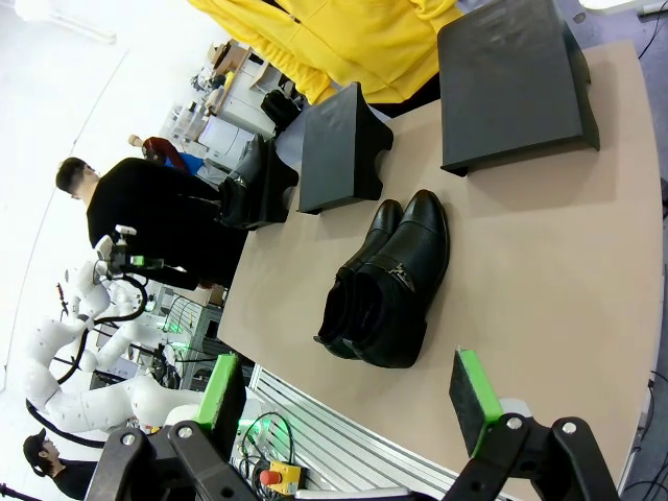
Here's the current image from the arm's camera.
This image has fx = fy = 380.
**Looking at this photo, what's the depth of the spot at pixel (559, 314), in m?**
It's roughly 0.360 meters from the lens.

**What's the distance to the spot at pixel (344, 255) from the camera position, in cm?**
Maybe 74.7 centimeters.

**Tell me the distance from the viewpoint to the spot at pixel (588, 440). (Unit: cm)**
Depth: 7.7 centimeters.

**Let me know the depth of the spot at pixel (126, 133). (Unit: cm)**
It's roughly 427.2 centimeters from the lens.

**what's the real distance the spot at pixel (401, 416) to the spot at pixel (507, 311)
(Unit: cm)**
approx 20.8 centimeters

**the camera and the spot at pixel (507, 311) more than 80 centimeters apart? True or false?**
false

